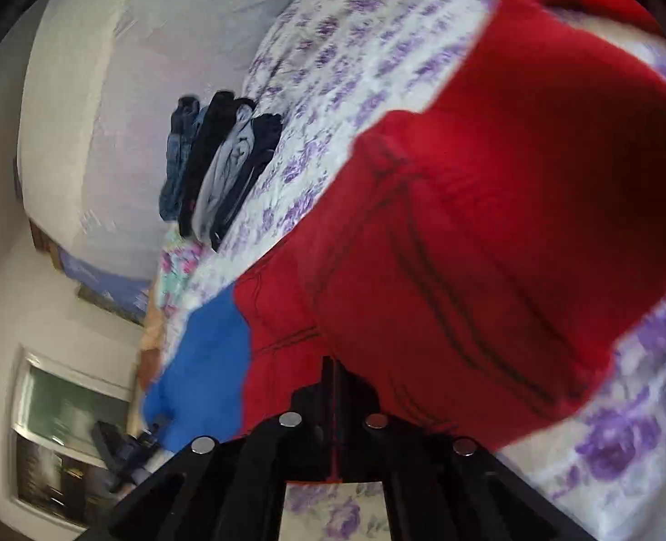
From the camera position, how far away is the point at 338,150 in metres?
0.220

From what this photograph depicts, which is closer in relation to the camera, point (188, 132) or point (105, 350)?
point (188, 132)

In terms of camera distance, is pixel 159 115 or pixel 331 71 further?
pixel 159 115

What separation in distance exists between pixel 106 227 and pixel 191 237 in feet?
2.525

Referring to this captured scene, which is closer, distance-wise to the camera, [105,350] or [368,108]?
[368,108]

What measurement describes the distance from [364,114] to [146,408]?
0.551m

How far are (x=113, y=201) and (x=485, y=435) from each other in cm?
132.1

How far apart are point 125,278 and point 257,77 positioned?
1.417 m

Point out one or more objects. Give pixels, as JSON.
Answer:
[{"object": "pants", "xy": [494, 266]}]

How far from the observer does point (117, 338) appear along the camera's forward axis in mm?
1554

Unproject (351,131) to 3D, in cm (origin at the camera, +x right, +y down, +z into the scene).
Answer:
(1.5, -11.6, 21.4)

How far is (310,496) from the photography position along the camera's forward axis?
100mm

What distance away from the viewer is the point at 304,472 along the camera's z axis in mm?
63

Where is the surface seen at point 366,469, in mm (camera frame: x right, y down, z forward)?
(9, 54, 62)

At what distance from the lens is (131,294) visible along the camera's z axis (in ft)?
4.866

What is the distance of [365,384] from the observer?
0.091 metres

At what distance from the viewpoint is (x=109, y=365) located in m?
1.422

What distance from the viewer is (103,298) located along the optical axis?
152.5 cm
